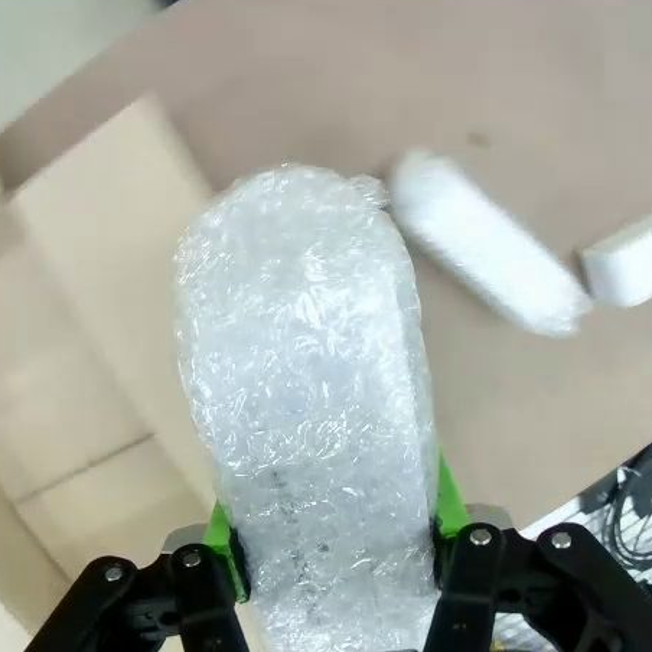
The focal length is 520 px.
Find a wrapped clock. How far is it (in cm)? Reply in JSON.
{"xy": [305, 417], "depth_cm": 10.8}
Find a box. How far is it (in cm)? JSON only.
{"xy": [43, 372], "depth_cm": 44.8}
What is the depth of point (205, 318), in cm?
10.5
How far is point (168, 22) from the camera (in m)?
0.388
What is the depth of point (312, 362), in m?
0.105
